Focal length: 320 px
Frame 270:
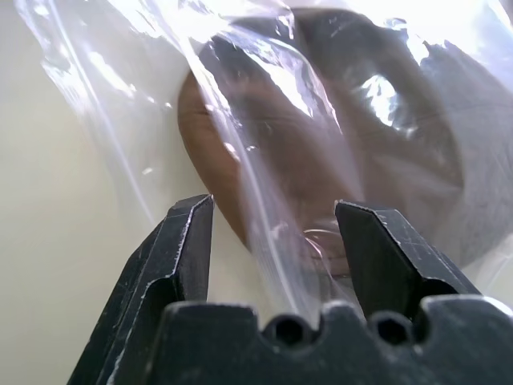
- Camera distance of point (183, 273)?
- 0.065 m
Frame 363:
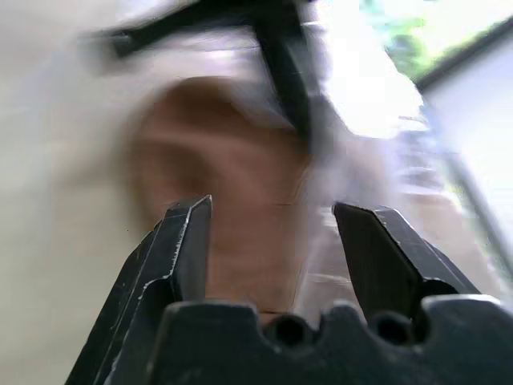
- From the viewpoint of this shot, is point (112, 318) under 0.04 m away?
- No
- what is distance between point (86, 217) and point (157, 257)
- 0.110 m
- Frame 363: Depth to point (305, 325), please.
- 0.055 m
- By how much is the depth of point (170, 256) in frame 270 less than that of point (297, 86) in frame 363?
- 0.090 m
